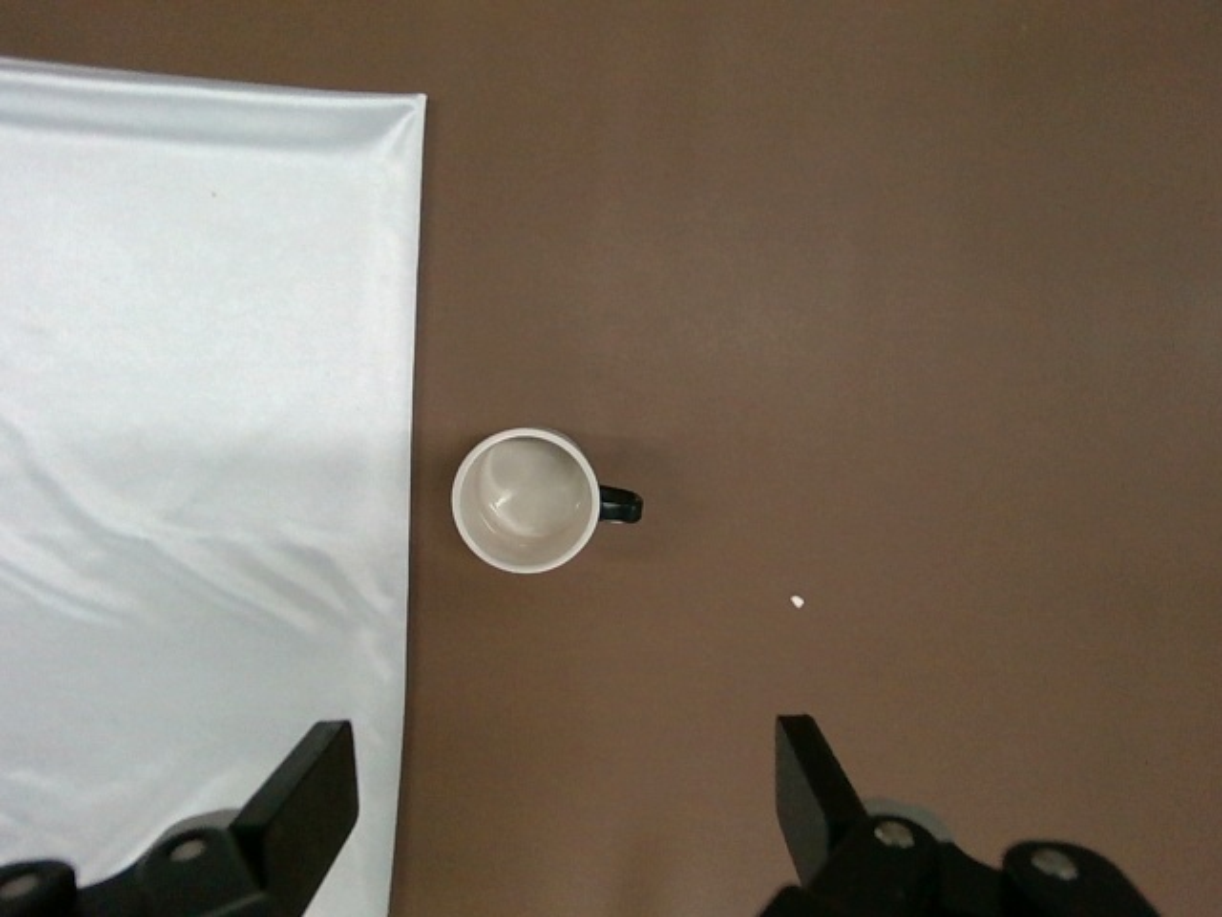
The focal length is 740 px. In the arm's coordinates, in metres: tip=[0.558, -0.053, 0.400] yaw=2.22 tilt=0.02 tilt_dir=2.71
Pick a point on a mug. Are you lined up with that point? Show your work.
Mug: at (527, 497)
Spot straight below the gripper: (586, 496)
Offset right in the image: about -0.044 m
Offset up in the image: about -0.009 m
Image right, in the arm's axes = (cos(yaw), sin(yaw)) = (cos(2.22), sin(2.22)) = (-0.605, 0.797)
Image up, in the arm's axes = (-sin(yaw), cos(yaw)) = (-0.797, -0.605)
Move = offset right * image right + offset up * image up = -0.044 * (-0.605, 0.797) + (-0.009) * (-0.797, -0.605) = (0.034, -0.030) m
Goal = tip + move = (0.558, -0.053) + (0.034, -0.030) = (0.592, -0.083) m
Length of the move = sqrt(0.034^2 + (-0.030)^2) = 0.045 m
Lined up (within 0.02 m)? 0.045 >= 0.02, so no
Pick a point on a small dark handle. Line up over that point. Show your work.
Small dark handle: at (621, 505)
Spot straight below the gripper: (586, 496)
Offset right in the image: about 0.024 m
Offset up in the image: about -0.005 m
Image right, in the arm's axes = (cos(yaw), sin(yaw)) = (cos(2.22), sin(2.22)) = (-0.605, 0.797)
Image up, in the arm's axes = (-sin(yaw), cos(yaw)) = (-0.797, -0.605)
Move = offset right * image right + offset up * image up = 0.024 * (-0.605, 0.797) + (-0.005) * (-0.797, -0.605) = (-0.011, 0.022) m
Goal = tip + move = (0.558, -0.053) + (-0.011, 0.022) = (0.547, -0.031) m
Length of the move = sqrt((-0.011)^2 + 0.022^2) = 0.025 m
Lined up before moving (within 0.02 m)? 0.025 >= 0.02, so no
